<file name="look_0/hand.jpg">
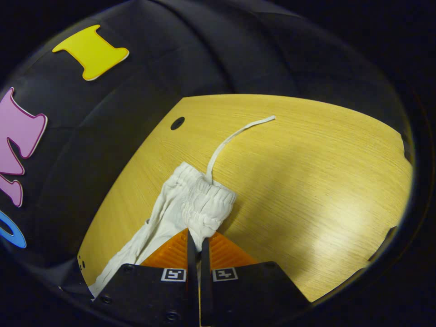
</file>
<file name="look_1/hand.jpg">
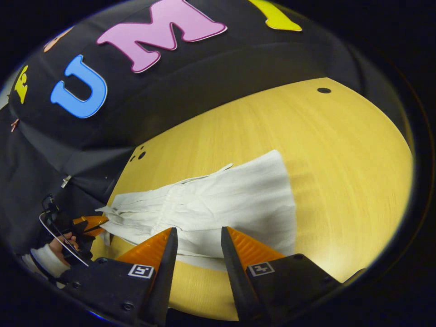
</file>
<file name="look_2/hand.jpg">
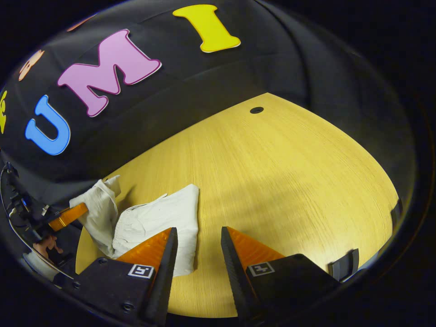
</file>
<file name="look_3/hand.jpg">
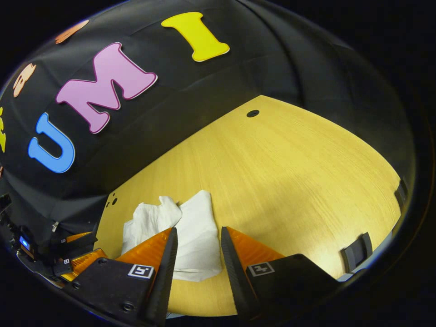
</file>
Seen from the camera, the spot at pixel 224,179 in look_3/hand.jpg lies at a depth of 37.9 centimeters.
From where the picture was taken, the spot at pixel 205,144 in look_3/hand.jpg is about 56.4 centimeters away.
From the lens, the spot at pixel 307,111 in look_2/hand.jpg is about 39.7 centimeters away.
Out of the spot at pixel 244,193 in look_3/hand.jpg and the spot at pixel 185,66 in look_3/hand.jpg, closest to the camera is the spot at pixel 244,193 in look_3/hand.jpg.
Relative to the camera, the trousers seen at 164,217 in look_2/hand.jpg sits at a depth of 30.1 centimeters.
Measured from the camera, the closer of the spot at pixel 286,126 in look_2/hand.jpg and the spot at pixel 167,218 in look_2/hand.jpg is the spot at pixel 167,218 in look_2/hand.jpg.
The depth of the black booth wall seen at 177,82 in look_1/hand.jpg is 45.3 centimeters.
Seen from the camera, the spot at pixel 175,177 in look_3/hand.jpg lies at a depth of 50.6 centimeters.
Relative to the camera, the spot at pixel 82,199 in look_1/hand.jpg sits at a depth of 63.4 centimeters.
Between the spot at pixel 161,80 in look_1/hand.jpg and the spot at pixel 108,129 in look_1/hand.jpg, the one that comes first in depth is the spot at pixel 161,80 in look_1/hand.jpg.
